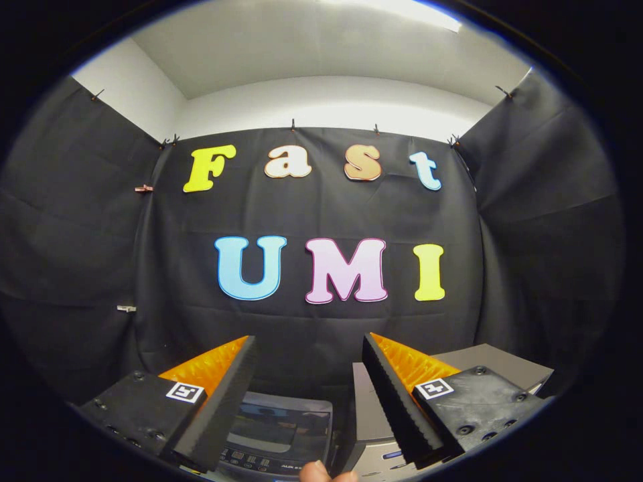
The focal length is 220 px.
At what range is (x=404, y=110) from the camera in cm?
124.0

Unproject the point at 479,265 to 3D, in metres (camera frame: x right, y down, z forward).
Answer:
(0.840, 0.136, 0.935)

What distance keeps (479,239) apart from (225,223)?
130.3 centimetres

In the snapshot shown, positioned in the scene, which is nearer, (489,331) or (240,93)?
(489,331)

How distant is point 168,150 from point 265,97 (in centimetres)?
82.4

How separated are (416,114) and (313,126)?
78.8cm

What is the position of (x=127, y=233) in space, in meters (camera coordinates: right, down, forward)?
(-1.058, -0.065, 0.855)

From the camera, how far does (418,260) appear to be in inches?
36.11

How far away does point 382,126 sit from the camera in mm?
1192

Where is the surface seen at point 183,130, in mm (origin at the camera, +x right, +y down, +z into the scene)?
(-991, -950, 1182)

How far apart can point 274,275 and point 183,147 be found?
112.6cm

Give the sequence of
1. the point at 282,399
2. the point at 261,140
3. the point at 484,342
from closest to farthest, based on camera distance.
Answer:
the point at 282,399 < the point at 484,342 < the point at 261,140

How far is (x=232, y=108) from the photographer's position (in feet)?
4.041

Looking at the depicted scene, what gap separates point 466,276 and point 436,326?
1.067ft

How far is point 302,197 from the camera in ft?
3.202

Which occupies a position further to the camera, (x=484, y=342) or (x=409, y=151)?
(x=409, y=151)

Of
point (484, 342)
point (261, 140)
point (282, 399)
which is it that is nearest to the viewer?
point (282, 399)

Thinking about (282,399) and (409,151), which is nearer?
(282,399)

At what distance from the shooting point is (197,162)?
3.400 feet

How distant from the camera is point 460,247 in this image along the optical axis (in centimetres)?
95.5

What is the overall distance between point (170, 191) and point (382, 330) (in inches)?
52.12

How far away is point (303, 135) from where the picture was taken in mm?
1112

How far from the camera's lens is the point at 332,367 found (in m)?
0.751
